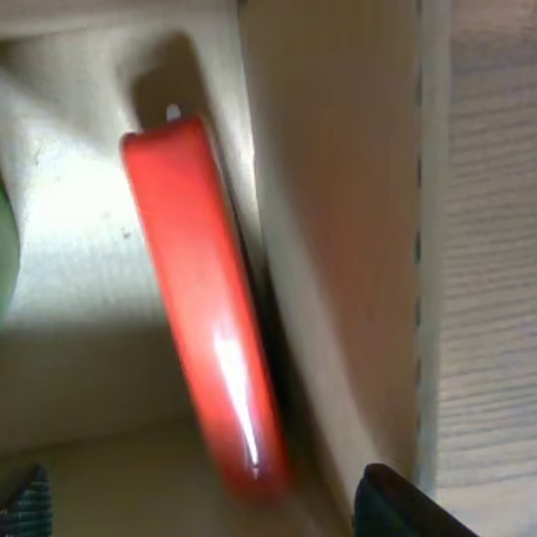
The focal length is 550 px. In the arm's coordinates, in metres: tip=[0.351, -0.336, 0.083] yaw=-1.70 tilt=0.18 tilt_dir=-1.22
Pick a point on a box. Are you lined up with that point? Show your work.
Box: pixel (32, 72)
Where the gripper would land: (151, 308)
Offset right in the picture ≈ -0.031 m
Offset up in the picture ≈ 0.071 m
Picture right, in the arm's axes = (cos(yaw), sin(yaw)) = (cos(-1.70), sin(-1.70)) = (-0.129, -0.992)
Picture up, in the arm's axes = (-sin(yaw), cos(yaw)) = (0.992, -0.129)
Move = offset right * picture right + offset up * picture up = -0.031 * (-0.129, -0.992) + 0.071 * (0.992, -0.129) = (0.074, 0.022) m
Target = tip + move = (0.351, -0.336) + (0.074, 0.022) = (0.425, -0.314) m
Length of the move = sqrt(0.074^2 + 0.022^2) = 0.077 m
Lined up (within 0.02 m)? 0.077 >= 0.02, so no
